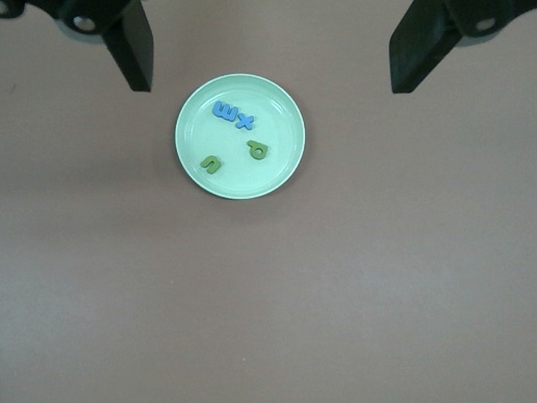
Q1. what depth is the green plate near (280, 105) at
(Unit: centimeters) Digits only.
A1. 64.3

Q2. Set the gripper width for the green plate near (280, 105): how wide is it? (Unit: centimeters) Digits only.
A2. 20.2

